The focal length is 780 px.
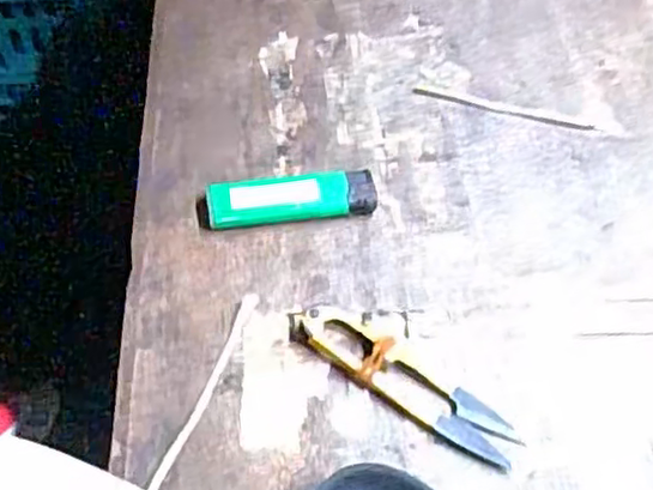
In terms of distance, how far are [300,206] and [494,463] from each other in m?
0.141

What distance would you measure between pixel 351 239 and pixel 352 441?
0.097m

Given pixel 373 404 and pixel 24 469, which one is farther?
pixel 373 404

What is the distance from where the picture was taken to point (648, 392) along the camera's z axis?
343mm

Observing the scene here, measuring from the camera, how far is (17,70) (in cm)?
68.7

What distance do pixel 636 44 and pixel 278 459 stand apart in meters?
0.321

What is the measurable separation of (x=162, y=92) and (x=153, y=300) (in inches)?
5.37

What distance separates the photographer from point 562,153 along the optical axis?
1.348 feet

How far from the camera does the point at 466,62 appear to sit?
0.444 meters

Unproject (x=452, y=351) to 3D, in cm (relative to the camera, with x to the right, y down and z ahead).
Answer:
(5.5, 4.6, 34.6)

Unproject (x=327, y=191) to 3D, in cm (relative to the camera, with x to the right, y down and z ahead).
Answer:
(0.0, -2.6, 37.2)

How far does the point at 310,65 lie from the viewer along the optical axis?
0.434m

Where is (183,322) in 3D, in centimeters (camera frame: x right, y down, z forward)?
(-6.3, 3.4, 34.3)

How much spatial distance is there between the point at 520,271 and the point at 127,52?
0.465 m

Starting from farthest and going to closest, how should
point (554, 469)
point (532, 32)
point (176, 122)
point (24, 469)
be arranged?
point (532, 32) > point (176, 122) > point (554, 469) > point (24, 469)

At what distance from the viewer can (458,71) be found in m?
0.440

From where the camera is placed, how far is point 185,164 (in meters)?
0.387

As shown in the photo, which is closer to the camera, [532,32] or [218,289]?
[218,289]

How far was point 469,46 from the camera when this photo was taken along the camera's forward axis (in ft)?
1.480

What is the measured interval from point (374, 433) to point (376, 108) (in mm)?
179

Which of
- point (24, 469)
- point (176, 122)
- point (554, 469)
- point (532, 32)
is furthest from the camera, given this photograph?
point (532, 32)

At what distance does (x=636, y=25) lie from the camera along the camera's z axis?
46.7 centimetres
